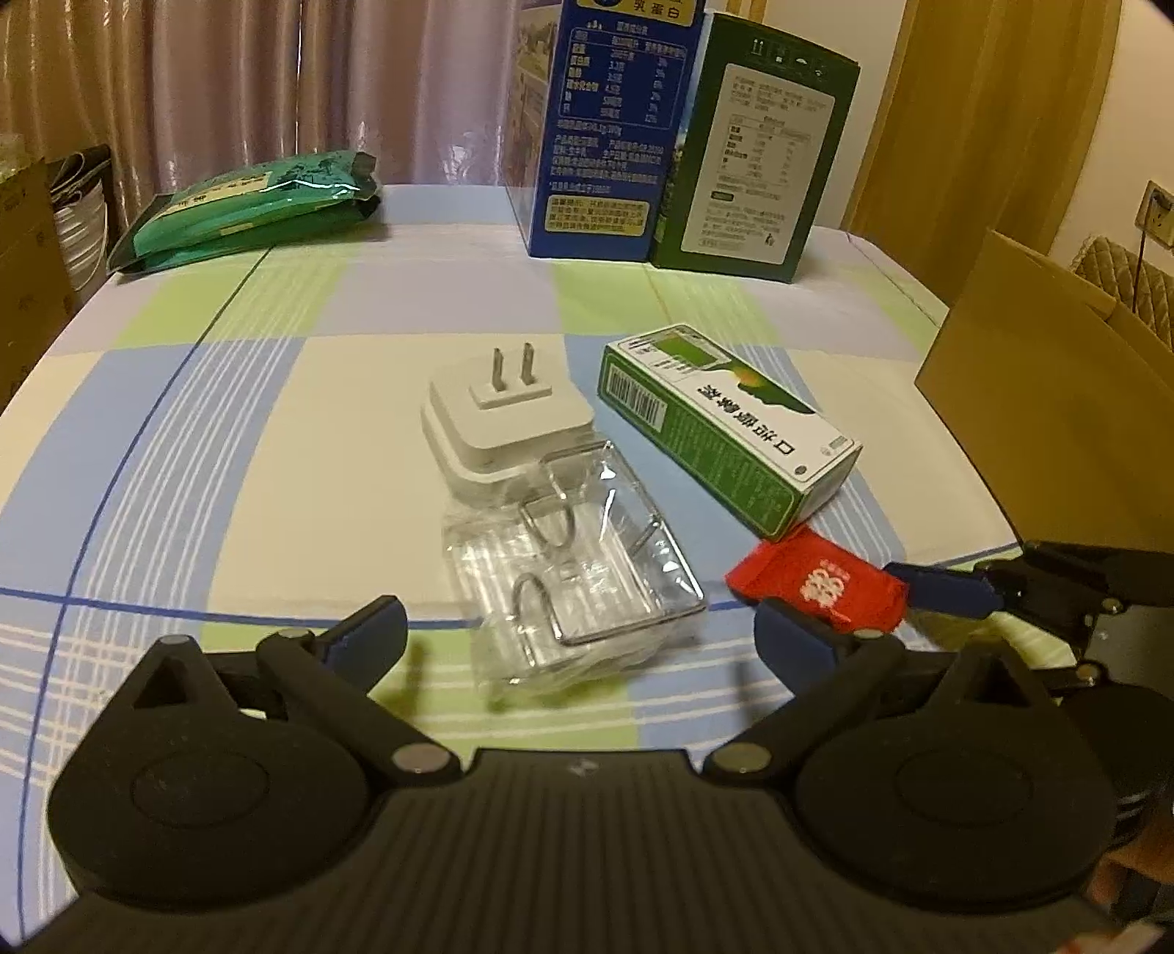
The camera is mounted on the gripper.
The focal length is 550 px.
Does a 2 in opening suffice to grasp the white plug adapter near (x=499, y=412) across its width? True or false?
False.
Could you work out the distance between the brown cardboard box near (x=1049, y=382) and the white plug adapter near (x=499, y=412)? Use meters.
0.290 m.
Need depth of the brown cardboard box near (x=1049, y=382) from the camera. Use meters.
0.216 m.
